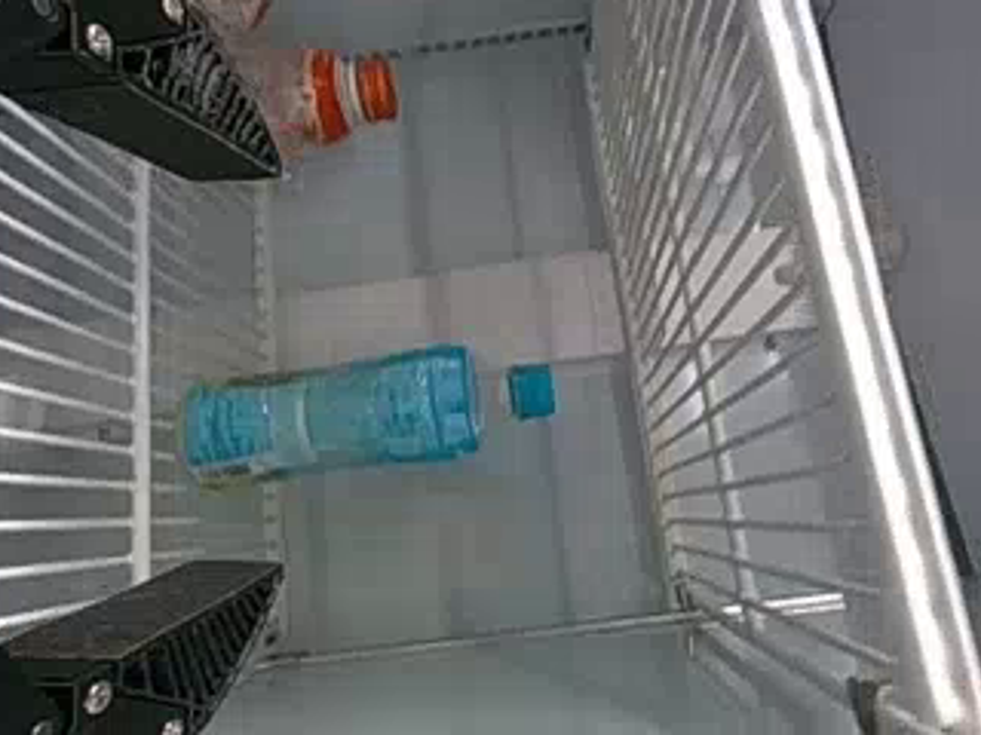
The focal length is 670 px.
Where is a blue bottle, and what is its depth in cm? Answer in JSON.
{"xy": [338, 414], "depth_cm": 35.8}
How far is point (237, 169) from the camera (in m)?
0.166
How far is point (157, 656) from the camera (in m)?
0.125
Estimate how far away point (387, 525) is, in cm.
50.4
